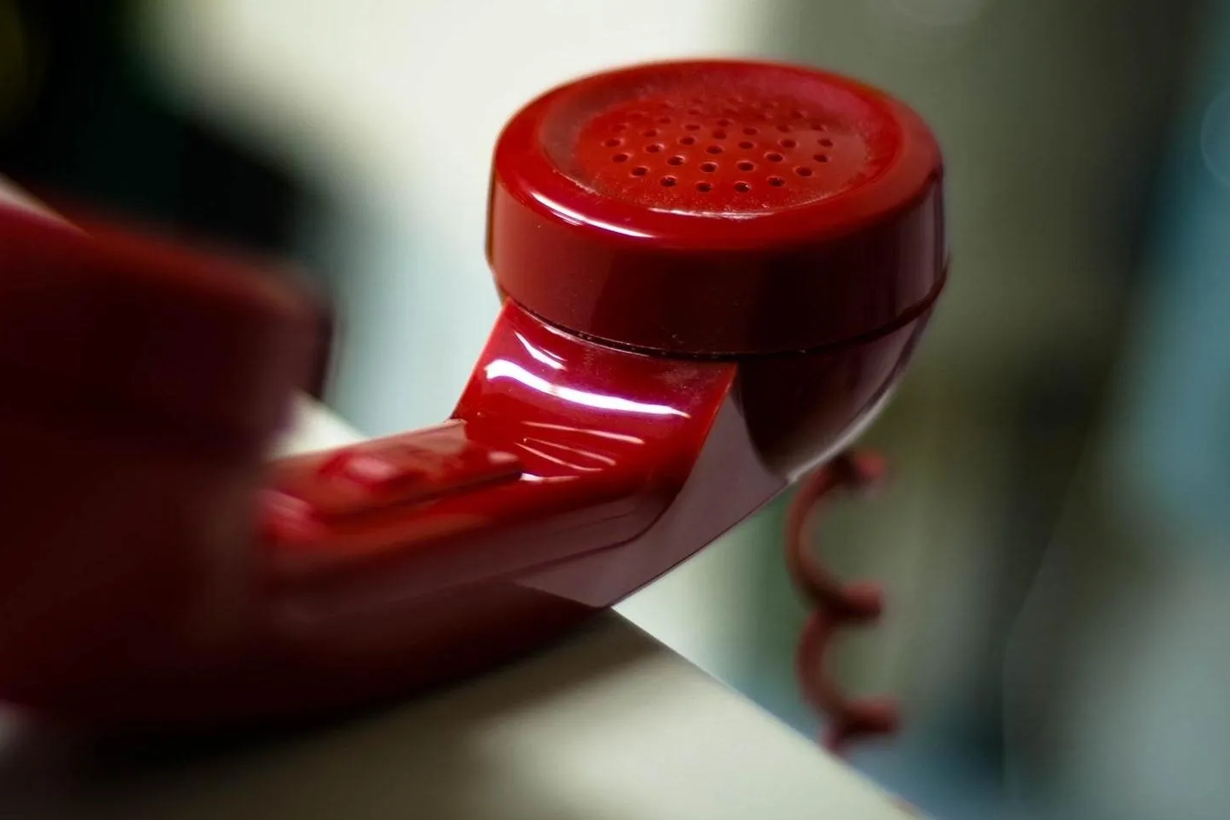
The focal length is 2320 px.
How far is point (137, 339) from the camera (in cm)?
23.5
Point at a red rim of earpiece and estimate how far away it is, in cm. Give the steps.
Position in the image: (717, 208)
Edge pixels: (492, 205), (939, 211)
Size in pixels = sqrt((939 - 492)**2 + (211 - 205)**2) = 447 px
True size ~ 6.3 cm
Depth = focal length * true size / size in pixels = 2320 * 6.3 / 447 = 32.7 cm
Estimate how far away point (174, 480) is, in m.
0.242
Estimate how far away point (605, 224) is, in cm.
32.1
